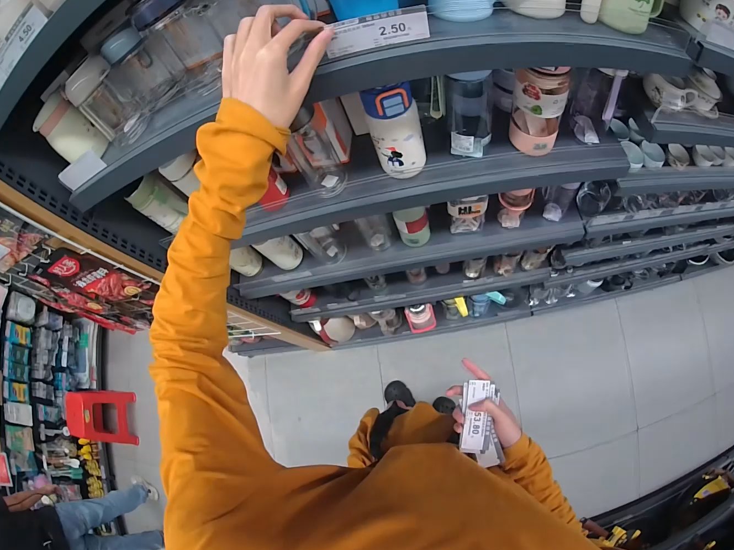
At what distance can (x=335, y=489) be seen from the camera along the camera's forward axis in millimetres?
301

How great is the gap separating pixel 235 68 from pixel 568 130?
52.7 cm

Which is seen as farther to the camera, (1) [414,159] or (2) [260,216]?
(2) [260,216]

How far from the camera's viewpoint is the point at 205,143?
0.251m

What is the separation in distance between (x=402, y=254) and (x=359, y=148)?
33.5 centimetres

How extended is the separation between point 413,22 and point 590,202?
25.75 inches

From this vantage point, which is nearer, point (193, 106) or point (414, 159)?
point (193, 106)

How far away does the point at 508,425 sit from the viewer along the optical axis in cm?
39.4

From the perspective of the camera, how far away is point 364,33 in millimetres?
259

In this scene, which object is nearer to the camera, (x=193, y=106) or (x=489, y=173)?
(x=193, y=106)

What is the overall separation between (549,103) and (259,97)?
1.210 ft

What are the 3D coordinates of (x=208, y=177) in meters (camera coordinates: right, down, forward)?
(-0.133, -0.081, 0.252)

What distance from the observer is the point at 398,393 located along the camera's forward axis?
145.8 cm

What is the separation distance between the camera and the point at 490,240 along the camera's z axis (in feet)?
2.570

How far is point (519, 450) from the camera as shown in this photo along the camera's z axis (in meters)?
0.391

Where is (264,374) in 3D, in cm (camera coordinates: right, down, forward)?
(-52.8, 50.6, 162.5)

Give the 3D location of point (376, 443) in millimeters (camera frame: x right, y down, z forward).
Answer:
(13, 295, 544)

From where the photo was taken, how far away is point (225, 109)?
0.816 ft

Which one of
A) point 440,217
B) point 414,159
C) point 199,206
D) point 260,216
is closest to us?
point 199,206

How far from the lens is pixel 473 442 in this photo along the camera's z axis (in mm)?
411

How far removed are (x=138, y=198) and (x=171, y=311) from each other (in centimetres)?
33.2

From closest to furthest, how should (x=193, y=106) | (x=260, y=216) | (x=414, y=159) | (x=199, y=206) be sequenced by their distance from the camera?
1. (x=199, y=206)
2. (x=193, y=106)
3. (x=414, y=159)
4. (x=260, y=216)

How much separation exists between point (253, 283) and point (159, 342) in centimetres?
57.5
